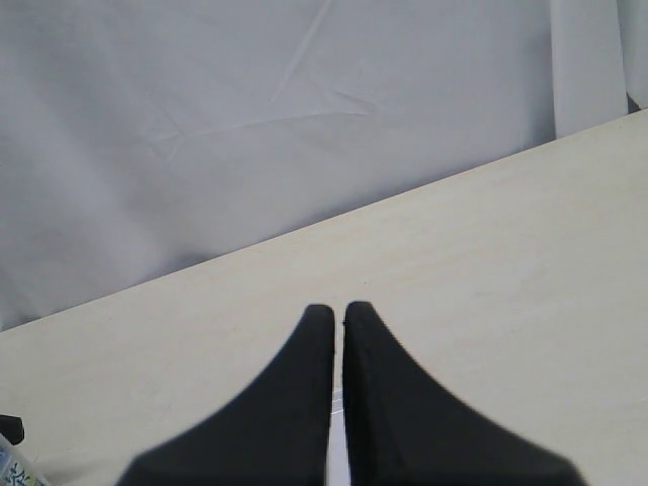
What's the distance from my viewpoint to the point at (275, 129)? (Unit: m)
0.670

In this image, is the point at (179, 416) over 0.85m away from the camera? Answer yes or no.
no

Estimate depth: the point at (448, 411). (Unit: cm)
7.0

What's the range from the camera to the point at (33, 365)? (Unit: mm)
667

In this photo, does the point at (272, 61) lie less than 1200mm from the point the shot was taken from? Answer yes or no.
yes

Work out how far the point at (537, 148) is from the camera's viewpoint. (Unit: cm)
67.8

